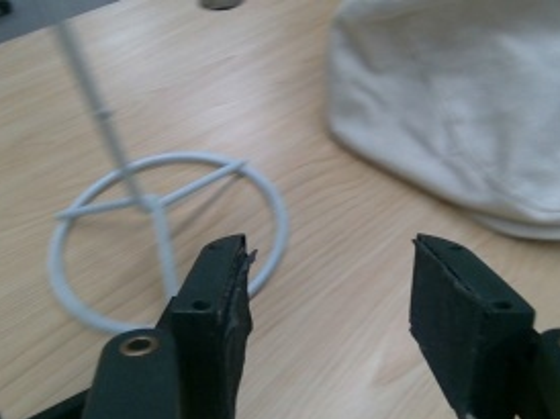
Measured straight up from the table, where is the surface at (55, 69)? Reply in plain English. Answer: The surface at (55, 69) is 0.0 cm above the table.
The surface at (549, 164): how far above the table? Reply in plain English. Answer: Measured up from the table, the surface at (549, 164) is at 3.0 cm.
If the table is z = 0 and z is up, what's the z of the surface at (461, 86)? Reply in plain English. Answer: Measured up from the table, the surface at (461, 86) is at 4.5 cm.
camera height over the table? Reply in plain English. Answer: The camera is 20.0 cm above the table.
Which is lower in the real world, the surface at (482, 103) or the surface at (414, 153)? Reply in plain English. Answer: Of the surface at (482, 103) and the surface at (414, 153), the surface at (414, 153) is lower.
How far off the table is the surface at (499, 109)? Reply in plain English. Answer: Measured up from the table, the surface at (499, 109) is at 4.1 cm.
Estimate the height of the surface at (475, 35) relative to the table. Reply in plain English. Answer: Relative to the table, the height of the surface at (475, 35) is 6.7 cm.
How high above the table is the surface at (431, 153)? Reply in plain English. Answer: Relative to the table, the height of the surface at (431, 153) is 1.9 cm.
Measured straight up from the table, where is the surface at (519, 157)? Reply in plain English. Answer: The surface at (519, 157) is 3.1 cm above the table.
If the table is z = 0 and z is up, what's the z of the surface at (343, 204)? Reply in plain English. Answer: Relative to the table, the height of the surface at (343, 204) is 0.0 cm.
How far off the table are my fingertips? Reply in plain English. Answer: To bring its tips level with the table, the hand must descend 11.1 cm.
